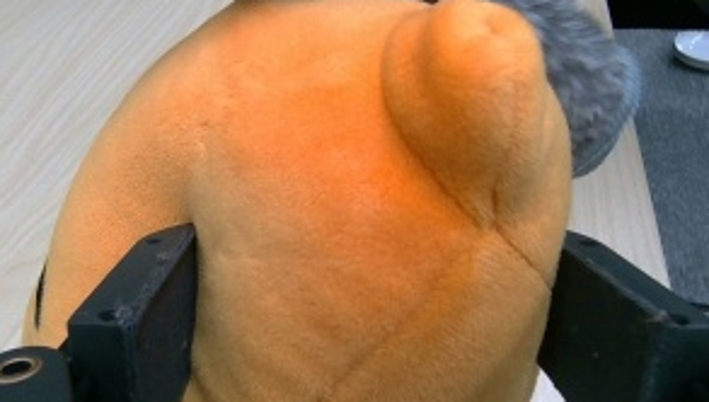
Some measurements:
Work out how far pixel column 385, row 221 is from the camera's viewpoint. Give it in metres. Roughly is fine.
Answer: 0.07 m
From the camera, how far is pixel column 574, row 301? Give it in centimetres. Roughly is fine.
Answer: 8 cm
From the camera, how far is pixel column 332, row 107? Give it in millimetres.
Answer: 75 mm
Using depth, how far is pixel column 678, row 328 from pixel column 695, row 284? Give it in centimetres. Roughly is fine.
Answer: 108 cm
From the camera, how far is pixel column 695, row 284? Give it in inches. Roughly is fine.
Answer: 38 in
